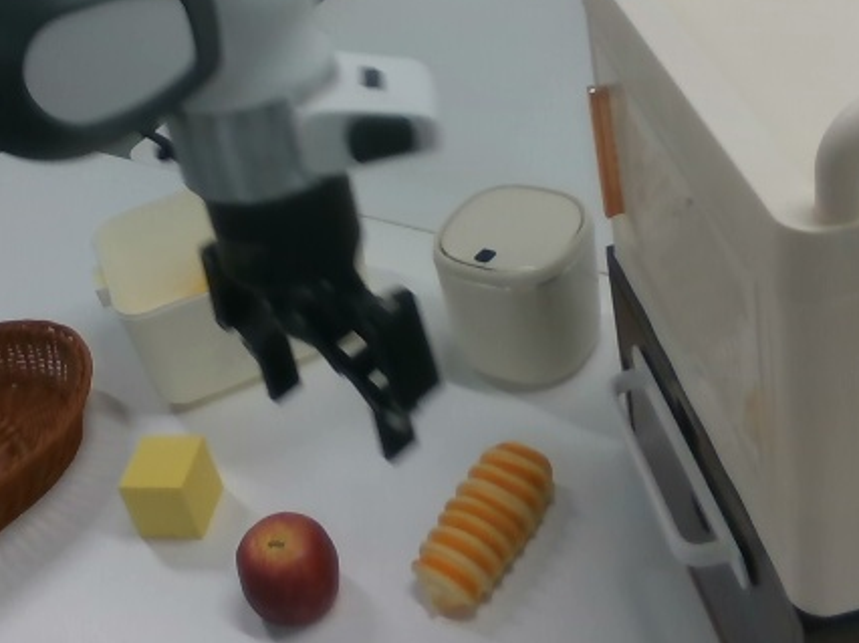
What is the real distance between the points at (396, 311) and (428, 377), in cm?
4.4
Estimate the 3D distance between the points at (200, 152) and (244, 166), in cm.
2.2
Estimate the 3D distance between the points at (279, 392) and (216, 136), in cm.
21.5
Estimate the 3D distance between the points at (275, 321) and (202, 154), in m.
0.135
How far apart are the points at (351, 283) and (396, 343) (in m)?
0.039
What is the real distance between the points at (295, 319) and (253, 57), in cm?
15.3
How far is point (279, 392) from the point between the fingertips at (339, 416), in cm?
4.4
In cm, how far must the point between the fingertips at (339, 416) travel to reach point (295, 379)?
4.5
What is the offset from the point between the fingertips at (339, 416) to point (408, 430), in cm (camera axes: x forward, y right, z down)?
-4.3, 3.6, 0.0
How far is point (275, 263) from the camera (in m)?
0.590
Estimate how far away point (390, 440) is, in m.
0.643
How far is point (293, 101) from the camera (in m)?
0.548
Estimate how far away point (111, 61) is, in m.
0.483
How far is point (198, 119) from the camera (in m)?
0.549
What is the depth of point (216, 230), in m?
0.602
